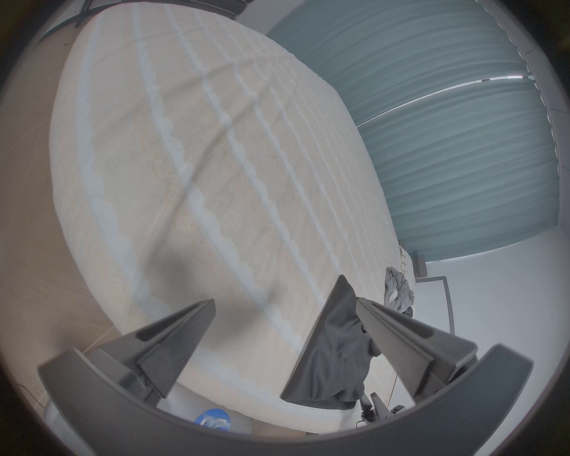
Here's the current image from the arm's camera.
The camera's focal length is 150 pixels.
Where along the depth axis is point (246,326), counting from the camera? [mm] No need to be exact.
131mm.

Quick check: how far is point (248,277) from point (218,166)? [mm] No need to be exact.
116mm.

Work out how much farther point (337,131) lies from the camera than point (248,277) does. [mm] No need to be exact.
353mm.

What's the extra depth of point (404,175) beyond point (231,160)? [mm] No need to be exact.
1057mm.

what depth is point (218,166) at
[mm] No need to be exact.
144mm.

